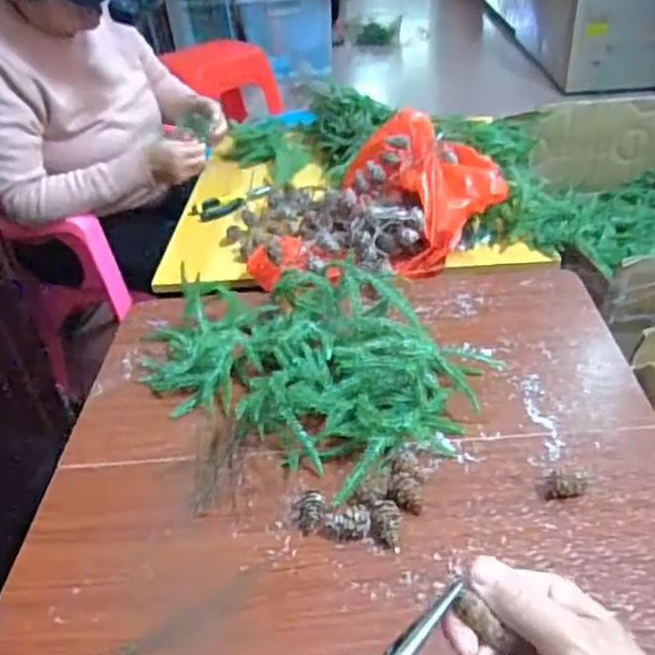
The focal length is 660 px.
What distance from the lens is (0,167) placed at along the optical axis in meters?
1.10

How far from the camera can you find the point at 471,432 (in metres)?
0.62

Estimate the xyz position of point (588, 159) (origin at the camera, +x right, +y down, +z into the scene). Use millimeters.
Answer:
(580, -373, 1441)

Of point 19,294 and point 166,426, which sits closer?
point 166,426

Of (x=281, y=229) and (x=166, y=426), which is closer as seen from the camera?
(x=166, y=426)

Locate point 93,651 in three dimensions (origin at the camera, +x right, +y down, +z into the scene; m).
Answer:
(-0.171, 0.238, 0.486)

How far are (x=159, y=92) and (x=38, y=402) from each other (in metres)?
0.65

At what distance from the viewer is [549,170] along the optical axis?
1.46 metres

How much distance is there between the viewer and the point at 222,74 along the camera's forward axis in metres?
2.00

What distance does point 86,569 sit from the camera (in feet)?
1.78

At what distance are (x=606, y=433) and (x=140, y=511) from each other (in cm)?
43.0

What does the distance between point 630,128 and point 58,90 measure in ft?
3.73

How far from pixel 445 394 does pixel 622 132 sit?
3.436ft

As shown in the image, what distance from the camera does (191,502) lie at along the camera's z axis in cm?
58.6

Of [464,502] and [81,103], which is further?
[81,103]

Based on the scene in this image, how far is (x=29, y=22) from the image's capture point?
105.8 centimetres

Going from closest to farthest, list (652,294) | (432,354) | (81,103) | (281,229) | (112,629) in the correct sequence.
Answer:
(112,629) → (432,354) → (652,294) → (281,229) → (81,103)

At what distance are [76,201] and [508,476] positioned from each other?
89.0 cm

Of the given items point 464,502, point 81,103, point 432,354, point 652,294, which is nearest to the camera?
point 464,502

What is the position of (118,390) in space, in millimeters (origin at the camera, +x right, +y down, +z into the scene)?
(-227, 69, 719)

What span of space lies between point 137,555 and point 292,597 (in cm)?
13.9

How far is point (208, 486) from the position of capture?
59.9cm

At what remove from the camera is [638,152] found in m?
1.43
